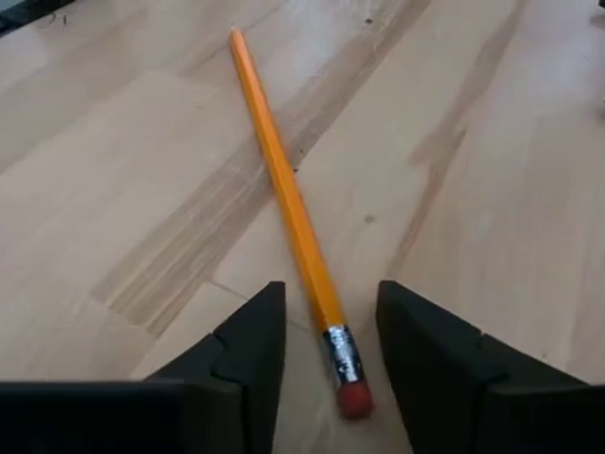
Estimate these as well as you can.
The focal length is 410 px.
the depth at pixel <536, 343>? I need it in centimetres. 9.5 centimetres.
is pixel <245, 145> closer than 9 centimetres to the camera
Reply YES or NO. NO.
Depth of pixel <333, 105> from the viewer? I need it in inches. 5.7 inches.
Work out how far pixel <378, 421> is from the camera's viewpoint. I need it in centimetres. 8.6 centimetres.
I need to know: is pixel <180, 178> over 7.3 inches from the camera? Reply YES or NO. NO.
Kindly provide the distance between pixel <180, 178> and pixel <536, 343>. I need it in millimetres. 105 millimetres.
